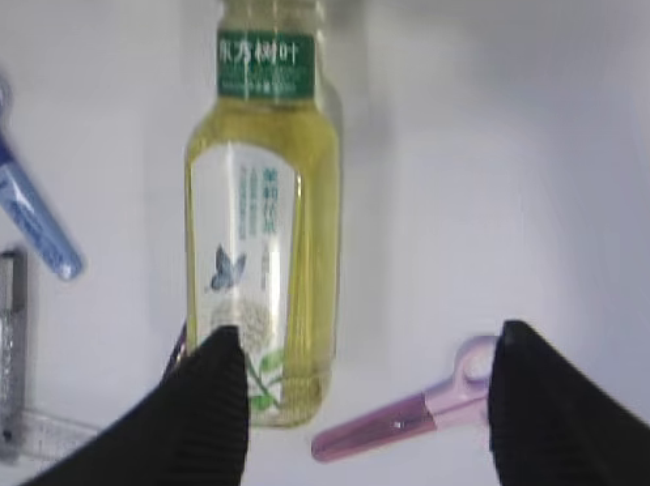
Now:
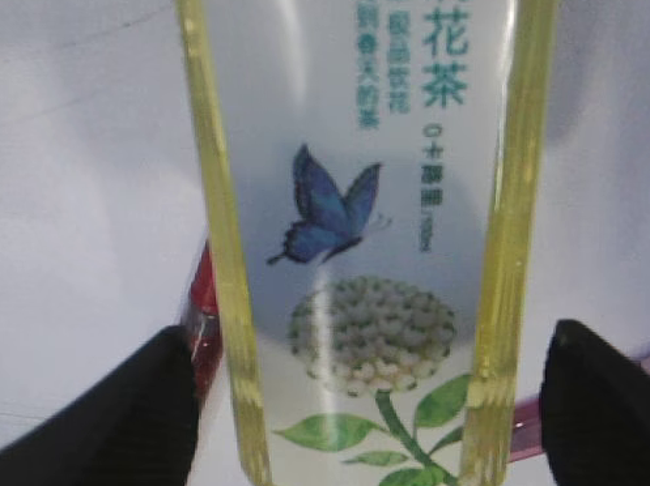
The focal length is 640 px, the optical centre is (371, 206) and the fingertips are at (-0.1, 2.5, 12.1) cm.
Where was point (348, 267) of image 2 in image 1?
[233, 293]
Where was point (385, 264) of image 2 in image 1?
[247, 294]
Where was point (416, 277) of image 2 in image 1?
[260, 300]
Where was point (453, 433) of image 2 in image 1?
[276, 377]
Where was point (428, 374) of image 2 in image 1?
[265, 345]
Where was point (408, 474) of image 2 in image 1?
[257, 398]
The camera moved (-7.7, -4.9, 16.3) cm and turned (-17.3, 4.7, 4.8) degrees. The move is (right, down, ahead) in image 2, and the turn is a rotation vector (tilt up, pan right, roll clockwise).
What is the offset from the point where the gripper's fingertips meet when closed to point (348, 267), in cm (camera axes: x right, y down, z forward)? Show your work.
In image 1: (233, 293)
Lens distortion: small
Corrected for the turn = (233, 293) rotated by (17.3, -4.7, -4.8) degrees = (176, 112)
Disparity in x = 176 - 348 = -172 px
Pixels from centre = 176 - 371 = -195 px
Depth = (focal length * move right - pixels from centre * move ahead) / disparity = (640 * (-7.7) - (-195) * 16.3) / (-172) = (-4928 - (-3178.5)) / (-172) = -1749.5 / (-172) = 10.2 cm
Right of the camera = (x - centre x) * depth / focal length = (348 - 371) * 10.2 / 640 = -0.4 cm
Down from the camera = (y - centre y) * depth / focal length = (267 - 206) * 10.2 / 640 = 1.0 cm
From the fingertips = (right, down, depth) - fingertips = (-0.4, 1.0, 10.2) - (-0.1, 2.5, 12.1) = (-0.3, -1.5, -1.9) cm
Between the fingers? no
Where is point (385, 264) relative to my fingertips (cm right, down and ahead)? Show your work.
In image 1: (247, 294)
Lens distortion: small
Corrected for the turn = (247, 294) rotated by (17.3, -4.7, -4.8) degrees = (191, 112)
Disparity in x = 191 - 385 = -194 px
Pixels from centre = 191 - 371 = -180 px
Depth = (focal length * move right - pixels from centre * move ahead) / disparity = (640 * (-7.7) - (-180) * 16.3) / (-194) = (-4928 - (-2934)) / (-194) = -1994 / (-194) = 10.3 cm
Right of the camera = (x - centre x) * depth / focal length = (385 - 371) * 10.3 / 640 = 0.2 cm
Down from the camera = (y - centre y) * depth / focal length = (264 - 206) * 10.3 / 640 = 0.9 cm
From the fingertips = (right, down, depth) - fingertips = (0.2, 0.9, 10.3) - (-0.1, 2.5, 12.1) = (0.3, -1.6, -1.8) cm
Between the fingers? no
